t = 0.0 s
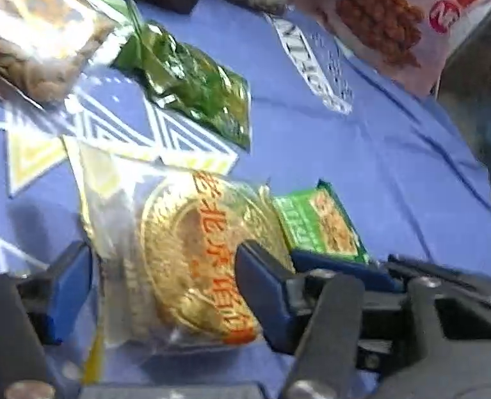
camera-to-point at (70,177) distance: 19.4 centimeters.
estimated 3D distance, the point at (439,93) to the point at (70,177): 72.5 centimeters.
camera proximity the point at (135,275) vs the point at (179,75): The point at (135,275).
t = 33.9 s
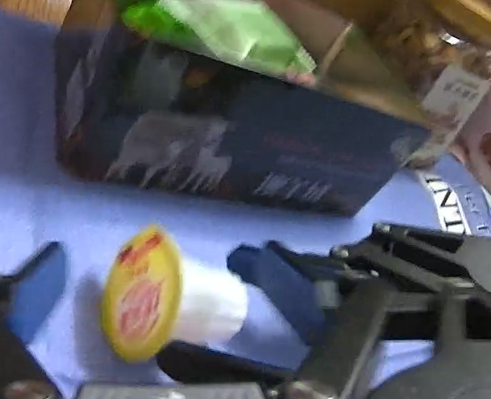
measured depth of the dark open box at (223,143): 21.1 centimeters.
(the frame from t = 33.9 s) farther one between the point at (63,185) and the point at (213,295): The point at (63,185).
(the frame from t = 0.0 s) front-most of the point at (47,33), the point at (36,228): The point at (36,228).
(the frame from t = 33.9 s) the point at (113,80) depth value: 17.0 centimeters.
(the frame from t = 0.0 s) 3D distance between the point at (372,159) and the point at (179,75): 18.3 centimeters.
